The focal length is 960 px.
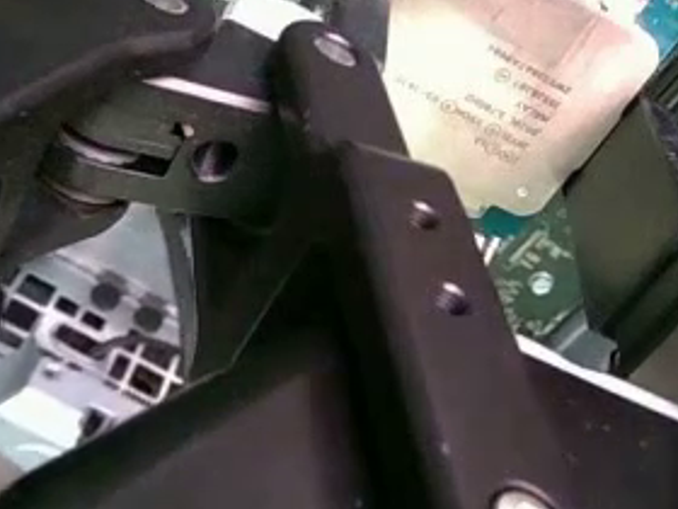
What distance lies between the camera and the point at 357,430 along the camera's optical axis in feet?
0.248

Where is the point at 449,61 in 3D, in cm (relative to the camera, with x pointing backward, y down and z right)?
(-14.8, -3.0, 1.7)

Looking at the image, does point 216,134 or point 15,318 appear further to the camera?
point 15,318

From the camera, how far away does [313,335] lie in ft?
0.272

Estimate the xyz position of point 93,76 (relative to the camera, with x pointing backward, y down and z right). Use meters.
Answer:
(-0.094, -0.017, -0.024)

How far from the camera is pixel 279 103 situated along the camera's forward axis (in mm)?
108

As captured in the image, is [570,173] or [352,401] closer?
[352,401]

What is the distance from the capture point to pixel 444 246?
0.086m

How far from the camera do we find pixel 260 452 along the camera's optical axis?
0.070 meters

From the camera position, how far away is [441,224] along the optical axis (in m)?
0.089

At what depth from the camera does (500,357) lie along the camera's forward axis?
78mm

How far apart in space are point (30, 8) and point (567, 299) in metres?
0.245

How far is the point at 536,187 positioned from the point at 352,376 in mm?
91

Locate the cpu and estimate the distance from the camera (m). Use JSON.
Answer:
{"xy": [524, 81], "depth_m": 0.149}

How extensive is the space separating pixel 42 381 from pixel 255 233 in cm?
15.4

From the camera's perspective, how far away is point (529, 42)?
0.474 feet

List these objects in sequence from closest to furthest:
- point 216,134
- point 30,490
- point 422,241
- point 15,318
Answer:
point 30,490 → point 422,241 → point 216,134 → point 15,318
